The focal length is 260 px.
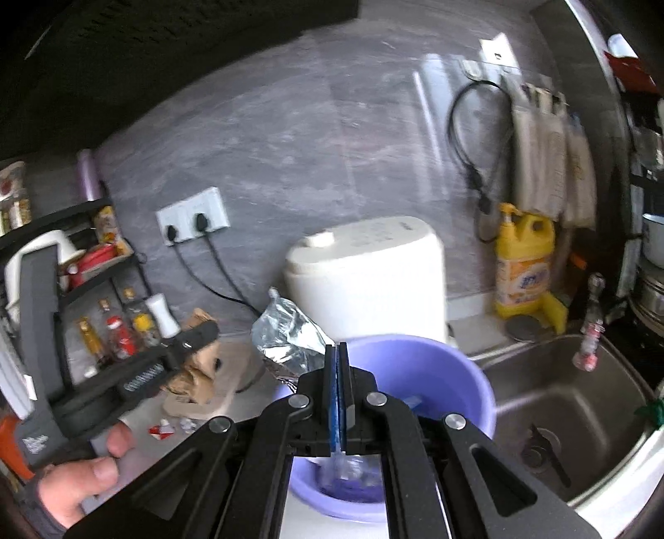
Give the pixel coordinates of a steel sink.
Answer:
(561, 394)

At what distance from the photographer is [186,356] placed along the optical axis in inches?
4.88

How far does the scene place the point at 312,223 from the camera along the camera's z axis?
475mm

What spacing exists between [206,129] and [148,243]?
30.7 centimetres

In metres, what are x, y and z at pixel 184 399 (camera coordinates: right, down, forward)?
(-0.304, 0.237, 0.423)

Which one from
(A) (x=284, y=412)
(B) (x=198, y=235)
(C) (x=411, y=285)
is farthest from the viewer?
(B) (x=198, y=235)

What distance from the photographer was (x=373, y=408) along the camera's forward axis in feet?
0.249

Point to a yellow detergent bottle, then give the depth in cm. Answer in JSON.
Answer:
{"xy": [523, 265], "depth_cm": 39.3}

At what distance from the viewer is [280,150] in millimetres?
420

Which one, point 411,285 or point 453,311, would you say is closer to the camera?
point 411,285

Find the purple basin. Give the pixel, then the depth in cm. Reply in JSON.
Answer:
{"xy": [435, 365], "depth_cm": 24.2}

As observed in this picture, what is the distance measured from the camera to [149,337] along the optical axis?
1.610 ft

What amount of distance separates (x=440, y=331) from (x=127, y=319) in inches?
27.77

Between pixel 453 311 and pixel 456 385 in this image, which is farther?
pixel 453 311

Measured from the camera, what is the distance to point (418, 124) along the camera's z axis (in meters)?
0.383

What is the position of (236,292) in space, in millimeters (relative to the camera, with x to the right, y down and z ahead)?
(-212, 17, 543)

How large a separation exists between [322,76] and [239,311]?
1.742 ft

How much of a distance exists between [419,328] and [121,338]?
0.603 metres

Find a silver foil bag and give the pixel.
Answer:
(290, 340)

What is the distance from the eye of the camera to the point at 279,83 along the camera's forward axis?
1.189ft

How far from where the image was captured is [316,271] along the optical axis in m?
0.268
